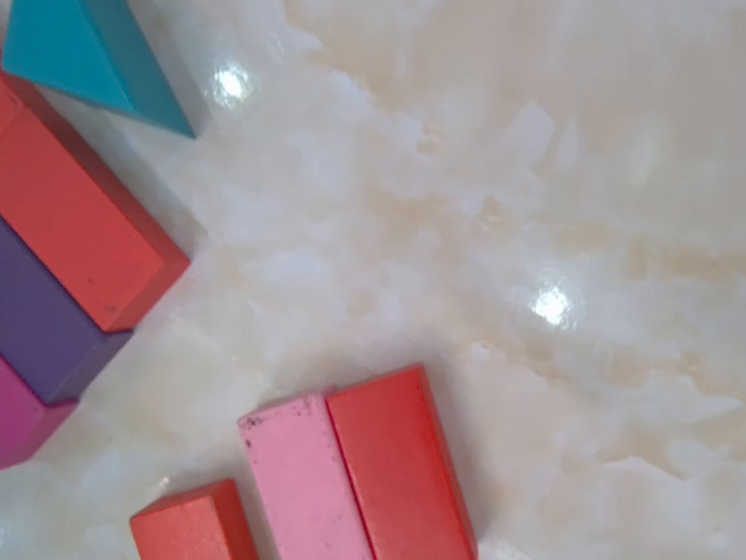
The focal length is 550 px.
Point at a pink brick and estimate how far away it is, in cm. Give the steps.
Location: (288, 434)
Opposite edges: (266, 515), (351, 489)
Size in pixels = √((351 − 266)² + (515 − 489)²) = 89 px
Physical size ≈ 2.8 cm
Depth = focal length × physical size ÷ size in pixels = 550 × 2.8 ÷ 89 = 17.3 cm
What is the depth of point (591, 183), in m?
0.169
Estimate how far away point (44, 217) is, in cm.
16.6
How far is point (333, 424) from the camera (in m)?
0.167
